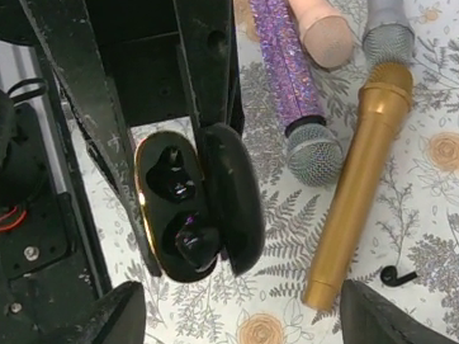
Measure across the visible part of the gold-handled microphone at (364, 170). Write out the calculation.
Actual size ≈ 23.2 cm
Edges: (326, 310), (395, 62)
Apparent size = √((395 - 326)² + (310 - 62)²) = 257 px
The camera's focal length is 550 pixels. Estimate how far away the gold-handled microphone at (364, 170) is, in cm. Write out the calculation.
Depth = focal length · actual size / apparent size = 550 · 23.2 / 257 = 49.6 cm
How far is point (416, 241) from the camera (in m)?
0.47
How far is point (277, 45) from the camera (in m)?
0.54
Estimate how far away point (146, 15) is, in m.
0.21
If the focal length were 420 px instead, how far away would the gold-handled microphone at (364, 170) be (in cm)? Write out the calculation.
Depth = focal length · actual size / apparent size = 420 · 23.2 / 257 = 37.9 cm
